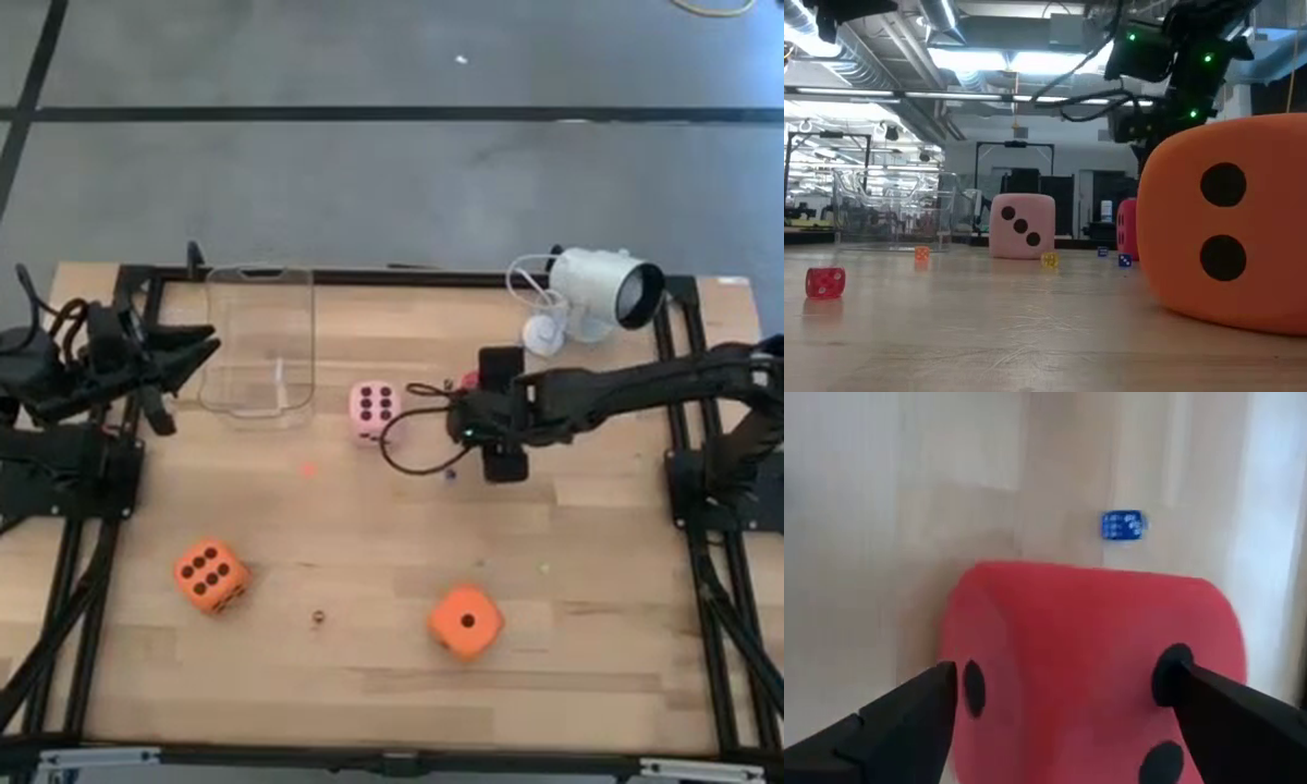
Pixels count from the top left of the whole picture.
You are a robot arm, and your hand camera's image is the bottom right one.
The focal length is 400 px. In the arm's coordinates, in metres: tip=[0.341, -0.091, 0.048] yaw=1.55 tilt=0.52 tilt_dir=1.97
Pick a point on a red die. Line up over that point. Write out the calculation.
Red die: pixel (1097, 687)
Going straight down, the gripper lands at: (1070, 679)
Offset right in the image: about -0.003 m
Offset up in the image: about 0.003 m
Image right, in the arm's axes = (cos(yaw), sin(yaw)) = (cos(1.55), sin(1.55)) = (0.021, 1.000)
Image up, in the arm's axes = (-sin(yaw), cos(yaw)) = (-1.000, 0.021)
Move = offset right * image right + offset up * image up = -0.003 * (0.021, 1.000) + 0.003 * (-1.000, 0.021) = (-0.003, -0.003) m
New position = tip + move = (0.341, -0.091) + (-0.003, -0.003) = (0.338, -0.094) m
Length of the move = sqrt((-0.003)^2 + (-0.003)^2) = 0.004 m
Lined up before moving (within 0.02 m)? 0.004 < 0.02, so yes
